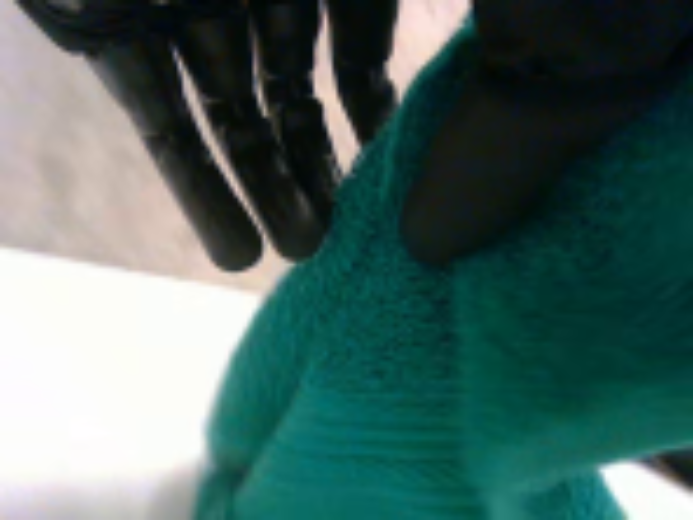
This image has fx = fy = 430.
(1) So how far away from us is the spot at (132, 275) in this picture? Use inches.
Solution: I'd say 22.6 inches.
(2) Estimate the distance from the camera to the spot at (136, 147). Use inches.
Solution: Close to 21.8 inches.
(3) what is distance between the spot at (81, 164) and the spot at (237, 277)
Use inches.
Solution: Around 10.7 inches, point to point.
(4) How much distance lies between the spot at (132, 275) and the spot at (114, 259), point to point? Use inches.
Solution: My estimate is 1.3 inches.
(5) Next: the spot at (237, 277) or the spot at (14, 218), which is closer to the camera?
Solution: The spot at (14, 218) sits closer.
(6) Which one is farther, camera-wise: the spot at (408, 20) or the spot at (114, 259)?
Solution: Farther: the spot at (408, 20)
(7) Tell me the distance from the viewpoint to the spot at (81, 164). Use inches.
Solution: The camera is 20.5 inches from the spot at (81, 164).
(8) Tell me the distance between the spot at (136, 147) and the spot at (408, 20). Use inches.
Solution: Best guess: 20.9 inches.
